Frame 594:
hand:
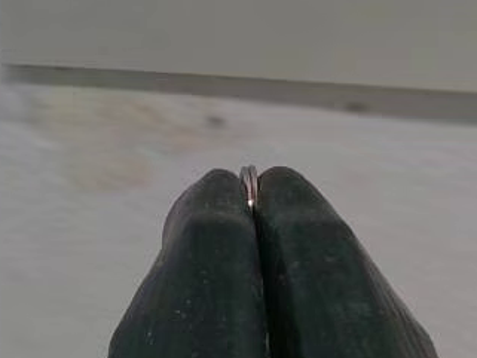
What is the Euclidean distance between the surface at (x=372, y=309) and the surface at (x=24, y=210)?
23.1 centimeters

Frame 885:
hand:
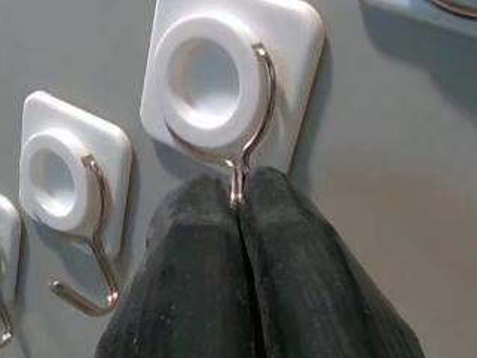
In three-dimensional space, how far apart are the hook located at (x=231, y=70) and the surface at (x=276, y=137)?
1.6 centimeters

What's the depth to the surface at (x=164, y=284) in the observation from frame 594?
6.7 centimeters

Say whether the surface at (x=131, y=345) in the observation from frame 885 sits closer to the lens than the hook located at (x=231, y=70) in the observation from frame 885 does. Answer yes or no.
Yes

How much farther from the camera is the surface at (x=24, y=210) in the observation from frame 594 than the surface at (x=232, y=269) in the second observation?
19.7 centimeters

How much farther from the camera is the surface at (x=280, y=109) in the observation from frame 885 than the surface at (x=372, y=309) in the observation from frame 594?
5.6 centimeters

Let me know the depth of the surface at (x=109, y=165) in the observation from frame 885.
15.2 centimeters

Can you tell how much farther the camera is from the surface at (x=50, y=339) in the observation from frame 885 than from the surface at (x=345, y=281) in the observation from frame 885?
12.7 centimeters

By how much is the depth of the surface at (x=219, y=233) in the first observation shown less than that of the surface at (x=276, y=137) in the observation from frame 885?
5.0 centimeters

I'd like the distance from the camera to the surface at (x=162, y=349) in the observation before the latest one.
6.0 centimeters

